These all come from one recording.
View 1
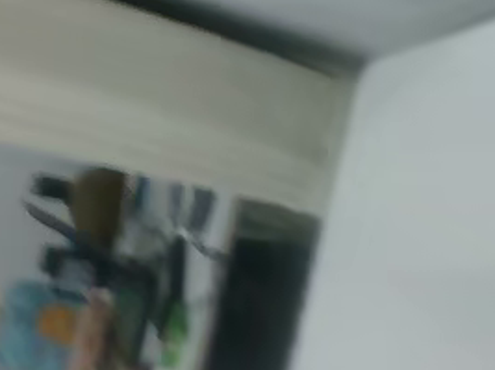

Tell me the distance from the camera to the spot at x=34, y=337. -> 2.69m
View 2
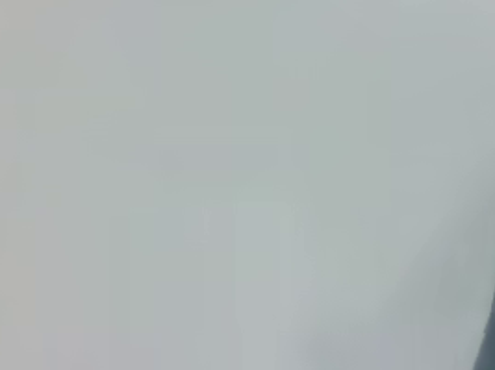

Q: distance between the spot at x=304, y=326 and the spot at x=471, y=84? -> 0.10m
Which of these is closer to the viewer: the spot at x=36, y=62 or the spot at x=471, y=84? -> the spot at x=471, y=84
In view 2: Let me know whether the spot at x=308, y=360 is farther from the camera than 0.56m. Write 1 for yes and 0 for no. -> 0
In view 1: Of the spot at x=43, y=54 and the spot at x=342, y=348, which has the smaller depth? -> the spot at x=342, y=348
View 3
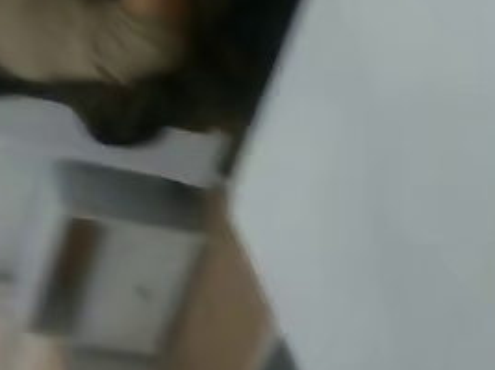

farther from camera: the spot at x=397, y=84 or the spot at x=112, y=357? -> the spot at x=112, y=357
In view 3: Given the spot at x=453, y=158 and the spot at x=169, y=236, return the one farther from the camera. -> the spot at x=169, y=236
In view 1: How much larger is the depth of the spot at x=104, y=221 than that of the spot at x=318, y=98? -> 1.57m
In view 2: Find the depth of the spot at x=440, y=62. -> 0.36m
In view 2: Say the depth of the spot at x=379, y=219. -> 0.37m
